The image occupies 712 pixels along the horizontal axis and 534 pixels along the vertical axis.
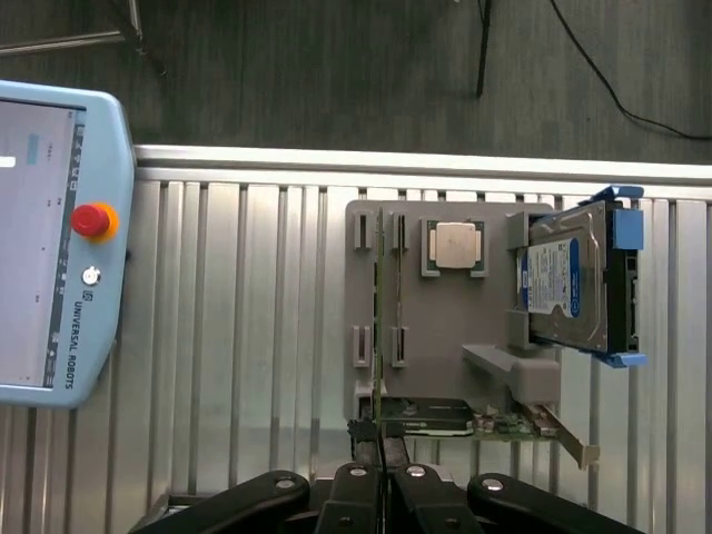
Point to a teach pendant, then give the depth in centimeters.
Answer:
(56, 244), 40.2 centimeters

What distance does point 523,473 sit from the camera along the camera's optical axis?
1.418 ft

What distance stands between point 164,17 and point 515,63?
1062 millimetres

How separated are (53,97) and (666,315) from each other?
2.081 ft

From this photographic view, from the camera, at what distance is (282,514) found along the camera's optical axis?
0.310 ft

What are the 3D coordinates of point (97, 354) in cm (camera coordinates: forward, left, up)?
(39.6, 23.5, -7.5)

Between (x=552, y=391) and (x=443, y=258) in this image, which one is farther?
(x=443, y=258)

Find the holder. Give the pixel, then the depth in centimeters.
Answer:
(444,324), 42.8 centimeters

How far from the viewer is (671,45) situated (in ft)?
4.396

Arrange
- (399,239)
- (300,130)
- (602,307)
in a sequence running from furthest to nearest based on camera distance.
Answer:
(300,130), (399,239), (602,307)

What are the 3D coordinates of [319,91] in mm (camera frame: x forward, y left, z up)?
(1287, 104, 532)

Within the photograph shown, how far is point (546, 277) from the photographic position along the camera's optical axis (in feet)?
1.194

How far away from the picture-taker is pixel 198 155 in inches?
17.18

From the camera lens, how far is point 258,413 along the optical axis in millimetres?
428

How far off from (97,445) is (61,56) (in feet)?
4.337

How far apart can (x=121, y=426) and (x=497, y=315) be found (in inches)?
15.15

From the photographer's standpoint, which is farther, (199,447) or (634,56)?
(634,56)

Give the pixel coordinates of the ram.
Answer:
[381, 312]

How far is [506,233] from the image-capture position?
43.4cm

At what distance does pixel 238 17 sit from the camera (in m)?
1.292
